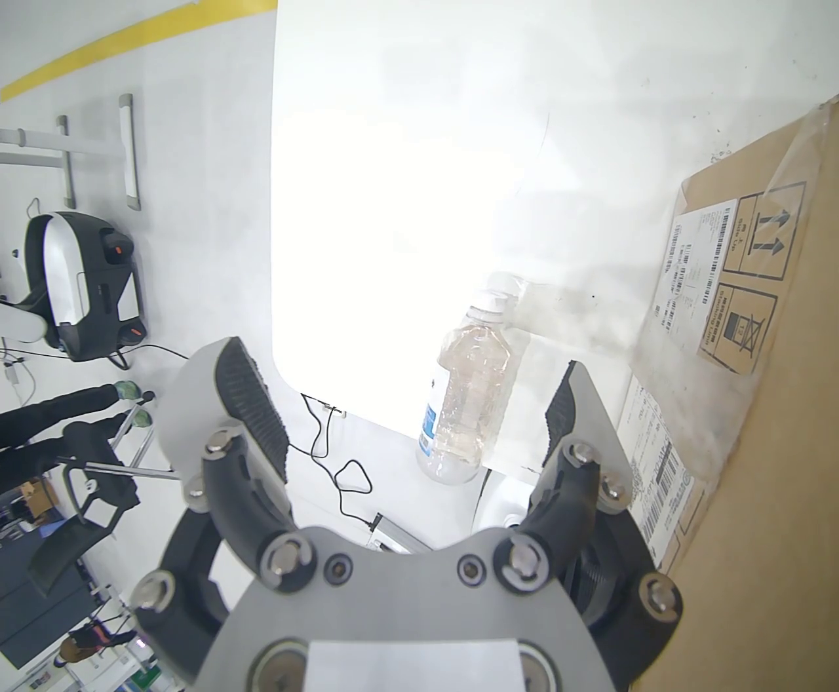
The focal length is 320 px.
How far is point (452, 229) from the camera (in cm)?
28.4
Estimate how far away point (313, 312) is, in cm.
37.6
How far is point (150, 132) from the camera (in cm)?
121.6
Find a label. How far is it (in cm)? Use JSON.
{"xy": [441, 375], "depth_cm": 26.9}
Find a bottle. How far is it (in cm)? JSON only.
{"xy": [461, 421], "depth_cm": 28.5}
